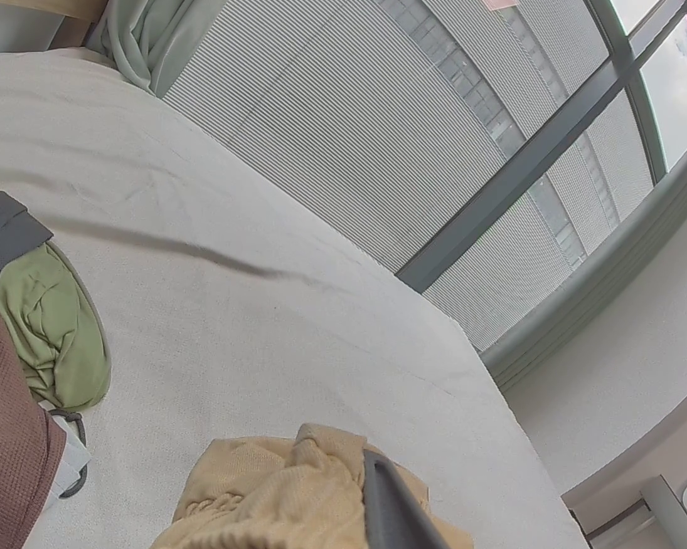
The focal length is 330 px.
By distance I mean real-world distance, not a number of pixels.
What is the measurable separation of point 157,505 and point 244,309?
0.297 meters

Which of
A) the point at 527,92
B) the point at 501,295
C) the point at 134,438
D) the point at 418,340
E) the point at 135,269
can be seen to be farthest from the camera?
the point at 501,295

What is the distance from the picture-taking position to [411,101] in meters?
1.165

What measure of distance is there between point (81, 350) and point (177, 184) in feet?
1.474

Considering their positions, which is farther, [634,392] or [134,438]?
[634,392]

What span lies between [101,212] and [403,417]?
22.71 inches

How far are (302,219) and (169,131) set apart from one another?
1.526ft

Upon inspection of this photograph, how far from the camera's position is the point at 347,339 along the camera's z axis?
2.051 ft

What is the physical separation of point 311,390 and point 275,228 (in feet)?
1.513

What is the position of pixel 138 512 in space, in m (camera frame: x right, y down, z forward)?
(-0.149, 0.171, 0.174)

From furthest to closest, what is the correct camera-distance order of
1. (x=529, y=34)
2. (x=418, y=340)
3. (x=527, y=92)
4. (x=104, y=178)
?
1. (x=527, y=92)
2. (x=529, y=34)
3. (x=418, y=340)
4. (x=104, y=178)

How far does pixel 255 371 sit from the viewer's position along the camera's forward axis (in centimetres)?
38.1

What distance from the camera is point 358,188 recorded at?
131.3 cm

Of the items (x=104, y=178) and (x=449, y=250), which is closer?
(x=104, y=178)

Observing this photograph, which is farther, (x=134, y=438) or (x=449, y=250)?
(x=449, y=250)

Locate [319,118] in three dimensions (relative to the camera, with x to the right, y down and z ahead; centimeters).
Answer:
(-9.1, -57.8, 113.2)

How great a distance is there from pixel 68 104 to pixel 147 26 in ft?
1.566

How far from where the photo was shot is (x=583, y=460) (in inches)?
54.15

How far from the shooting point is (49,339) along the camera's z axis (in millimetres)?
190

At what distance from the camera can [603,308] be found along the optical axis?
1686mm

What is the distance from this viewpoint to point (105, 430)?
0.202 meters

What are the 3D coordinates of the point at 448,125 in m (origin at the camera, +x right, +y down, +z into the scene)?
(0.436, -0.624, 1.247)

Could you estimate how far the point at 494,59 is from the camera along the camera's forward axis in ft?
3.666
